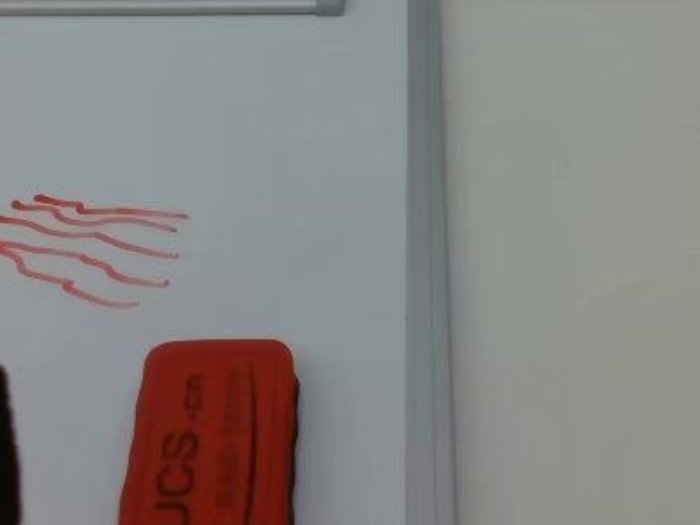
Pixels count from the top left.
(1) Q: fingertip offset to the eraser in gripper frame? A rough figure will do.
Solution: Using the gripper's own axes, the move from the fingertips to the eraser is 6 cm left, 16 cm down and 20 cm forward.
